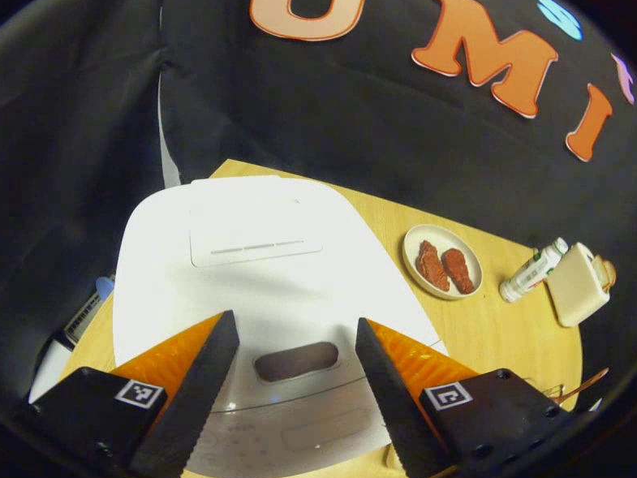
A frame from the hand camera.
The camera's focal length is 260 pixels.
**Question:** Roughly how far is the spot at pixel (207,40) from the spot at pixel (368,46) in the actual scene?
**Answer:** about 16.3 in

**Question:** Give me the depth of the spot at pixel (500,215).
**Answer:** about 26.0 in

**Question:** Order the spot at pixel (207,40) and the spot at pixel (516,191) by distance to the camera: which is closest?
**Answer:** the spot at pixel (207,40)

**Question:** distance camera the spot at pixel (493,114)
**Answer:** about 17.6 in

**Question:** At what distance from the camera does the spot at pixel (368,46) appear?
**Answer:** about 15.9 in

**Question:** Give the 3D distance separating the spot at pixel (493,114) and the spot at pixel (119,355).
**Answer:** about 30.5 in

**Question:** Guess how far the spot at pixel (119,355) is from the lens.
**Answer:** about 4.6 in

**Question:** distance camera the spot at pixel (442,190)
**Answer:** about 25.9 in

